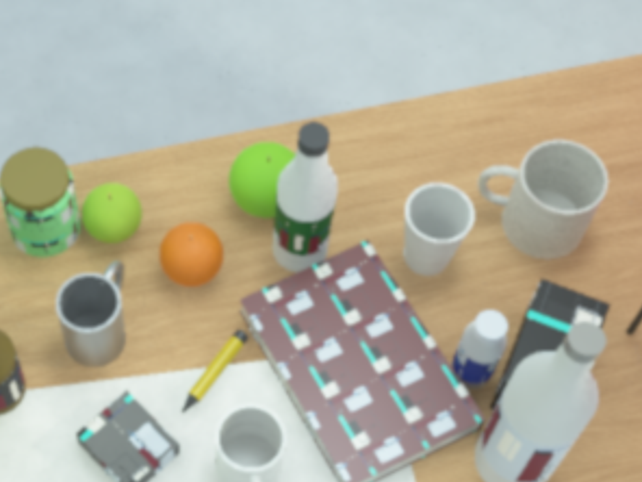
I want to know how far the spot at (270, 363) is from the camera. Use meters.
1.41 m.

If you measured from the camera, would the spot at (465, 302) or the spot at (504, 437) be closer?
The spot at (504, 437).

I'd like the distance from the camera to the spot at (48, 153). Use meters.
1.38 m.

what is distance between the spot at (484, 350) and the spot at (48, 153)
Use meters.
0.49 m.

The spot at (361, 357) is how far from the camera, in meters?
1.39 m.

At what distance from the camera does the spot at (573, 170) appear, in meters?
1.48 m.

